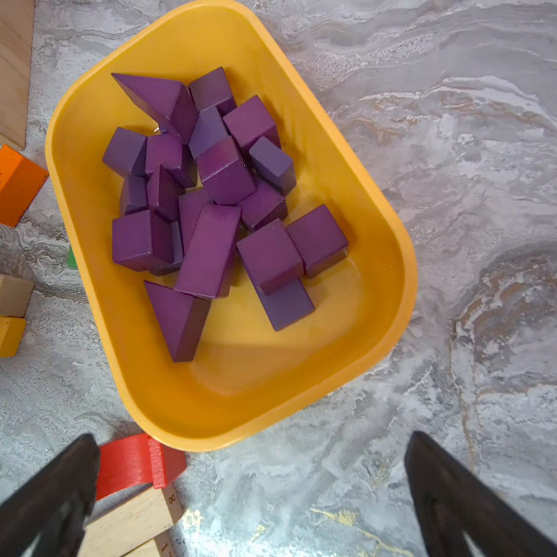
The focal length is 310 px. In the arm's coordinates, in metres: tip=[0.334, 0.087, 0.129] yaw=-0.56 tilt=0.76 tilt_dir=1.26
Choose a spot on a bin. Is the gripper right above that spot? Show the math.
Bin: pixel (258, 385)
Spot straight below the gripper: (274, 423)
Error right in the picture ≈ -0.020 m
Error up in the picture ≈ 0.012 m
Picture right, in the arm's axes = (cos(yaw), sin(yaw)) = (cos(-0.56), sin(-0.56)) = (0.847, -0.531)
Picture up, in the arm's axes = (-sin(yaw), cos(yaw)) = (0.531, 0.847)
Move = error right × picture right + error up × picture up = -0.020 × (0.847, -0.531) + 0.012 × (0.531, 0.847) = (-0.011, 0.021) m
Goal = tip + move = (0.334, 0.087) + (-0.011, 0.021) = (0.323, 0.108) m
Length of the move = √((-0.011)² + 0.021²) = 0.024 m
Lined up (within 0.02 m)? 0.024 ≥ 0.02, so no
